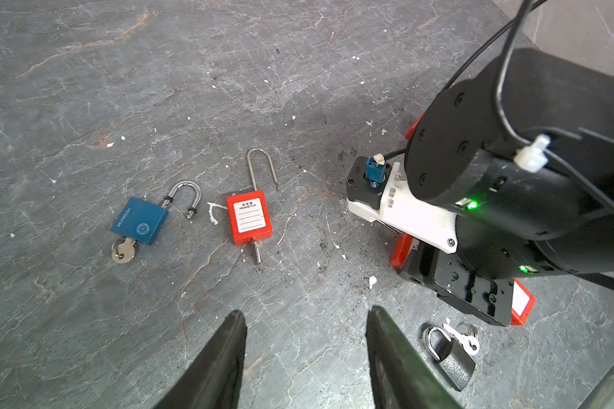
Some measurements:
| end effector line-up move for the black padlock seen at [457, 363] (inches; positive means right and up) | 6, -7 |
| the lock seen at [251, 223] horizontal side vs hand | left |
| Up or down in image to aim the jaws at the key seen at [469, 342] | down |
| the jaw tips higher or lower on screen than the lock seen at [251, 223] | lower |
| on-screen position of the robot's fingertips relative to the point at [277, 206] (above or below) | below |
